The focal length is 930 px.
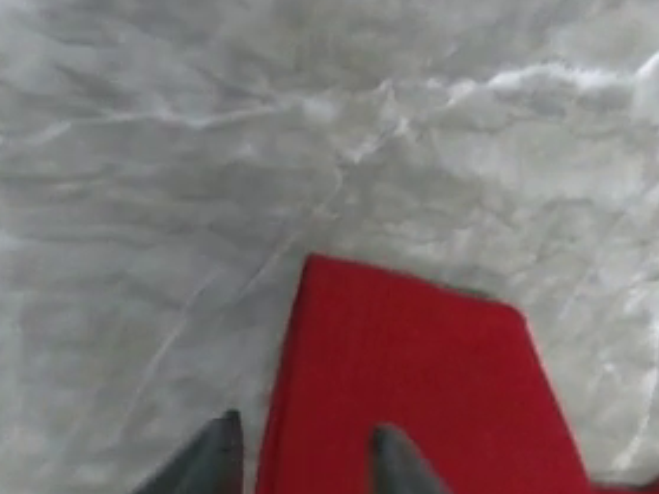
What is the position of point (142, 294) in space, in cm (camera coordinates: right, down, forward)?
(-4.3, 1.1, 21.4)

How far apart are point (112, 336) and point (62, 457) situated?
3.2 centimetres

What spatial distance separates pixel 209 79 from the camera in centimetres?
20.9

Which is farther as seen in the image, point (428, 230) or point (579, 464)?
point (579, 464)

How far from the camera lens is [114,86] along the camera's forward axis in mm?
203

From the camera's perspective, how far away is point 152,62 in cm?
20.4

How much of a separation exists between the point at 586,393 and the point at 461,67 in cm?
9.8

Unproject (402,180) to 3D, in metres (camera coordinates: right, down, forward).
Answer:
(0.018, -0.016, 0.227)

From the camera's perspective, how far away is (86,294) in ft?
0.690

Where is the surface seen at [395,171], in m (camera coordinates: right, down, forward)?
(0.016, -0.018, 0.226)

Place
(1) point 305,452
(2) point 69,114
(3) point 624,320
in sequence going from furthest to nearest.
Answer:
(3) point 624,320
(1) point 305,452
(2) point 69,114

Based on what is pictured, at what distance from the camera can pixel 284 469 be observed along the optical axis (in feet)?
0.752

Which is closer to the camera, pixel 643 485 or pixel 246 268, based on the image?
pixel 246 268

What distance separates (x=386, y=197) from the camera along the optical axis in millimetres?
227

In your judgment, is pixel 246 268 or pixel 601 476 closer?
pixel 246 268

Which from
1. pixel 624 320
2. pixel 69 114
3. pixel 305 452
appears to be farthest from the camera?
pixel 624 320

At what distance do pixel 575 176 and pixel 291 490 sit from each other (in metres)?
0.109

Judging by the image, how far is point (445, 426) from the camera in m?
0.239

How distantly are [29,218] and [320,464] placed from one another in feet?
0.302

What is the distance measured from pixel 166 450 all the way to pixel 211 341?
1.16 inches

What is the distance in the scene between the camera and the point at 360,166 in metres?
0.223

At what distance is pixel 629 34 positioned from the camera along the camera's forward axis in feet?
0.777

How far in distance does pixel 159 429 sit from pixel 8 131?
77 millimetres
